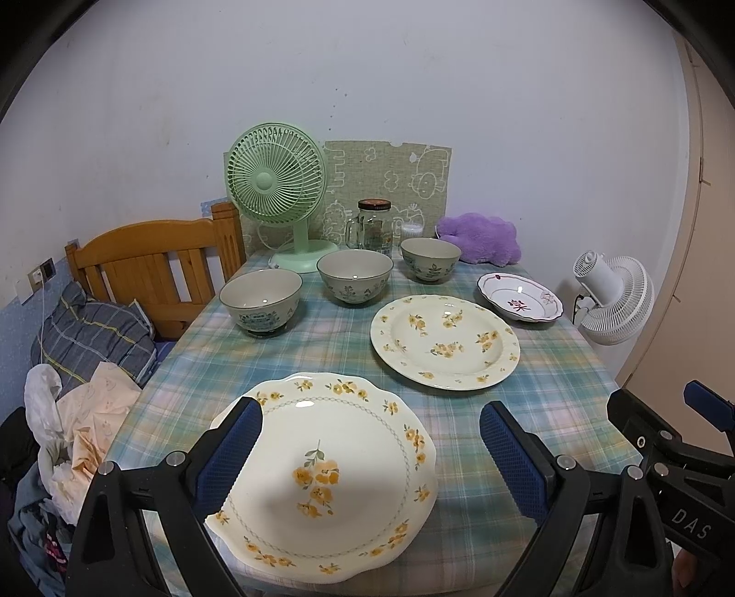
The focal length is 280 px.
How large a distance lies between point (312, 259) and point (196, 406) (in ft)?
1.369

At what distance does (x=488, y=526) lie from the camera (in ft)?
0.613

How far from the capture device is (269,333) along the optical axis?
41.8cm

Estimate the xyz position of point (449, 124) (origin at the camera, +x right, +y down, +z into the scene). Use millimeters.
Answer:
(199, -489, 562)

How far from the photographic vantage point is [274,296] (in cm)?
43.9

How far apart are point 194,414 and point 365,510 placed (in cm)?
22.9

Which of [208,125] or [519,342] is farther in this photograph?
[208,125]

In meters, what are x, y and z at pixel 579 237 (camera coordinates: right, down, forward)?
(0.676, -0.267, 0.700)

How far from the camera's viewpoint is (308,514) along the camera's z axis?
7.76 inches

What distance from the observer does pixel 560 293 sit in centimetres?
82.0

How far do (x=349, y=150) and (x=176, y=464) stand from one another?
2.366 ft

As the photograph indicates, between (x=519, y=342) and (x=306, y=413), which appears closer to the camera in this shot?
(x=306, y=413)

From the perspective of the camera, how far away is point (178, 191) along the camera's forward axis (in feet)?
2.099

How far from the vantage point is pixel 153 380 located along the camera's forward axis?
313 millimetres

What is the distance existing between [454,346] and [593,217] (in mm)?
752

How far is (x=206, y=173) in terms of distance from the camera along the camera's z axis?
62.1 centimetres

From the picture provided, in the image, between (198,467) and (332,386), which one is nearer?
(198,467)
